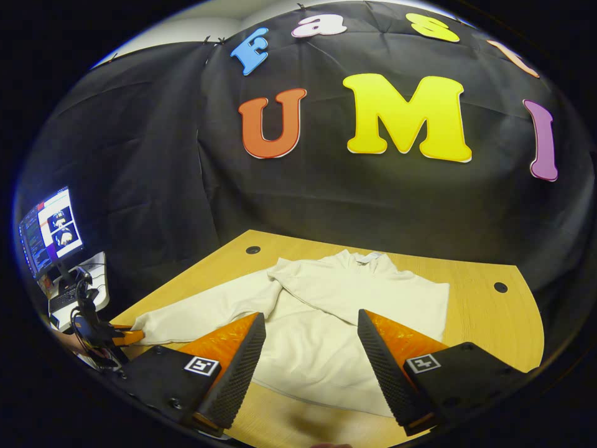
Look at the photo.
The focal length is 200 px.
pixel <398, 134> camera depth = 49.3 cm.
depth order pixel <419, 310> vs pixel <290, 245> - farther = Pixel <290, 245>.
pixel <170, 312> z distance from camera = 41.6 cm.
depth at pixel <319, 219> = 75.5 cm.
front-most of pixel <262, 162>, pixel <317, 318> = Pixel <317, 318>.
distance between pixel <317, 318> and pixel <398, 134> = 61.4 cm.
